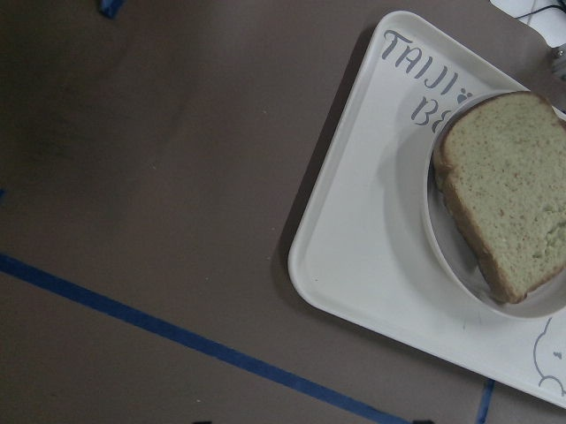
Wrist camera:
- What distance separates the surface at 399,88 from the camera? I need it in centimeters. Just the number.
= 35.8
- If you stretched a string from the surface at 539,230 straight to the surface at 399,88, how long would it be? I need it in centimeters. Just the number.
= 16.4
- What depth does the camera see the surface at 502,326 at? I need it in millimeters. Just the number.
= 363
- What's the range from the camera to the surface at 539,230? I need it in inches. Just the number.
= 13.0
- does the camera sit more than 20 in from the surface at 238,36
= nope
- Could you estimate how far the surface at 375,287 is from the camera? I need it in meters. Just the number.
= 0.327
